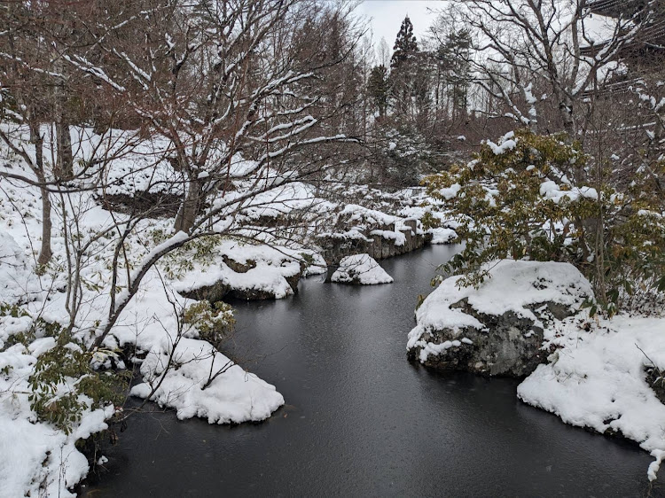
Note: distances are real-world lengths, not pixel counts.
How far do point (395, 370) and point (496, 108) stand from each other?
15097 mm

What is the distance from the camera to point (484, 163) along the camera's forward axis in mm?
8305

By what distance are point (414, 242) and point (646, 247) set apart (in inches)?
582

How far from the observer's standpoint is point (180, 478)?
5211mm

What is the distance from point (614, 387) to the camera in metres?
6.31

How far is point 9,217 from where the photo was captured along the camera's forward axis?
1270cm

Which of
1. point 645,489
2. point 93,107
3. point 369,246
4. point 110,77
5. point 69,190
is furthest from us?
point 369,246

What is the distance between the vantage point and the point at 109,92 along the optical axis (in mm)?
6734

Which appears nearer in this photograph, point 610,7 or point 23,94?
point 23,94

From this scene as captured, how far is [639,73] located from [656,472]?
36.4ft

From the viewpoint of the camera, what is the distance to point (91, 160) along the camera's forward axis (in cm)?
358

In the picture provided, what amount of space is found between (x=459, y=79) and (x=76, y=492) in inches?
511

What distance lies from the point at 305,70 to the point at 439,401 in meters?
8.93

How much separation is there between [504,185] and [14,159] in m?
16.4

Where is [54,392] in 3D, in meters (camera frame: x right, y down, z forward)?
(-3.30, 1.71, 4.93)

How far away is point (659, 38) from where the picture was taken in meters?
12.8

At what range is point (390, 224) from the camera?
19734mm

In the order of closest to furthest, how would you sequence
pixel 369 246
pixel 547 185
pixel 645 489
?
pixel 645 489 → pixel 547 185 → pixel 369 246

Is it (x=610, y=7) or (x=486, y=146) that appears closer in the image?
(x=486, y=146)

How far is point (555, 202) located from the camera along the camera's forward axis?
7.38 meters

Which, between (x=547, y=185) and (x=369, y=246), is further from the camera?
(x=369, y=246)

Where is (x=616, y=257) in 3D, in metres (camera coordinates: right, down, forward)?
(5.14, 0.15, 7.50)

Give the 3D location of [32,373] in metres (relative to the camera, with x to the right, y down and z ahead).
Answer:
(-3.85, 1.60, 5.31)
